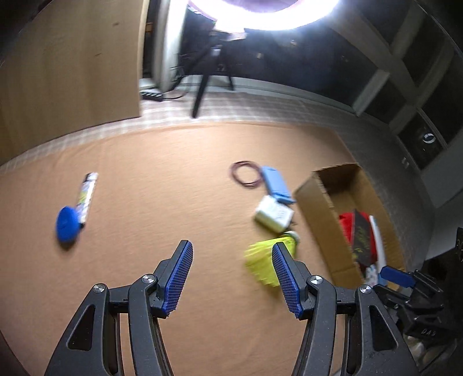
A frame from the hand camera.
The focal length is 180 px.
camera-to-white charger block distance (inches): 9.4
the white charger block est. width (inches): 2.0
